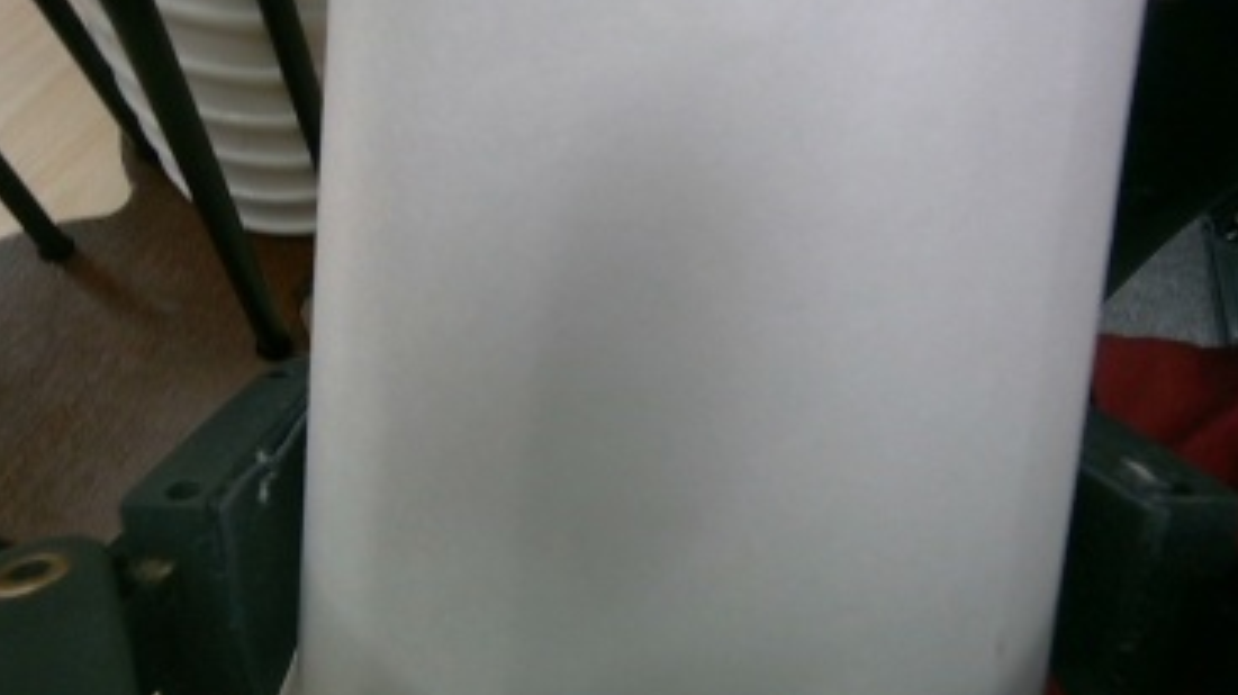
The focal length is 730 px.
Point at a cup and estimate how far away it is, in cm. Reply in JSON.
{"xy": [696, 342], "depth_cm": 5.3}
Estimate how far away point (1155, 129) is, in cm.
35.0
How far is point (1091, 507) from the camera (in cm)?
6.6
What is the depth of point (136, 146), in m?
0.200
